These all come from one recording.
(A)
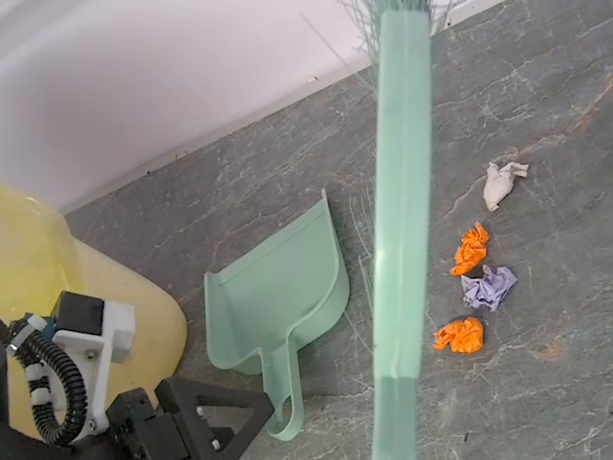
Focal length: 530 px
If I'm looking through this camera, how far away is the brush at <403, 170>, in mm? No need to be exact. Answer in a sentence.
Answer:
The brush at <403, 170> sits about 99 mm away.
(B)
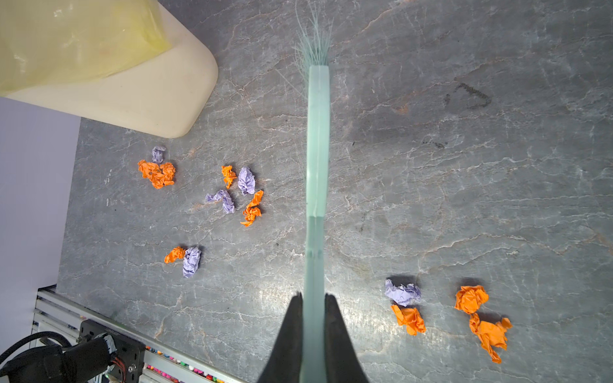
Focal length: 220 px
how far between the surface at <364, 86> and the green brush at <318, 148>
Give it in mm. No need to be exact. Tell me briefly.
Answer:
Roughly 263 mm in a straight line.
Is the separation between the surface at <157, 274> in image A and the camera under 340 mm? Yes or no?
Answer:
No
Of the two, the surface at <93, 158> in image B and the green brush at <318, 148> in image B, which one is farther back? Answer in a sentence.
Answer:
My answer is the surface at <93, 158> in image B.
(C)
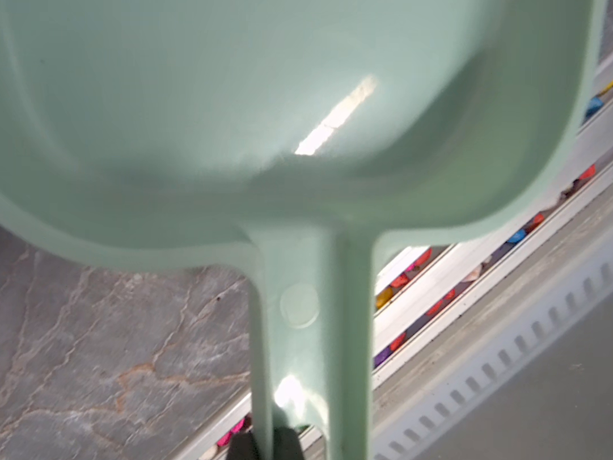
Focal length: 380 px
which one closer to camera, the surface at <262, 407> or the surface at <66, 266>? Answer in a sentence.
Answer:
That would be the surface at <262, 407>.
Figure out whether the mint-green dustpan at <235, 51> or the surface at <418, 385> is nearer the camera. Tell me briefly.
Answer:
The mint-green dustpan at <235, 51>, by the look of it.
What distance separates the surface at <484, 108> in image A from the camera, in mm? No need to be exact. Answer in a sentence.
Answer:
The surface at <484, 108> in image A sits about 433 mm away.
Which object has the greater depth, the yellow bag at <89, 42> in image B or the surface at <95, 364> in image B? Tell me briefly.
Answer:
The surface at <95, 364> in image B, by depth.
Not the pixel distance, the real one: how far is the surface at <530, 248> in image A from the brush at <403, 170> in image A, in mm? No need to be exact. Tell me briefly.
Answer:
About 293 mm apart.
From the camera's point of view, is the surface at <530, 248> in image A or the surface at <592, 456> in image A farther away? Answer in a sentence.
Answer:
The more distant is the surface at <530, 248> in image A.
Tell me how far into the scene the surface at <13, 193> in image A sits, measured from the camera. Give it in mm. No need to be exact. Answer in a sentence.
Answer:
Its depth is about 425 mm.
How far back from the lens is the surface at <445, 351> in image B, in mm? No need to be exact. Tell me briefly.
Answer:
260 mm, roughly.
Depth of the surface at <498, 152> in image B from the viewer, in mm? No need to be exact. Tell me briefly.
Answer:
About 250 mm from the camera.
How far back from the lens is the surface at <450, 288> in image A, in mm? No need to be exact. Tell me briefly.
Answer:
Looks like 379 mm.
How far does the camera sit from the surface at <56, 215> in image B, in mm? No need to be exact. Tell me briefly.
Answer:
597 mm.
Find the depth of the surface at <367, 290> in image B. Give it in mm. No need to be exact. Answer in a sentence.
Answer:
The depth is 296 mm.
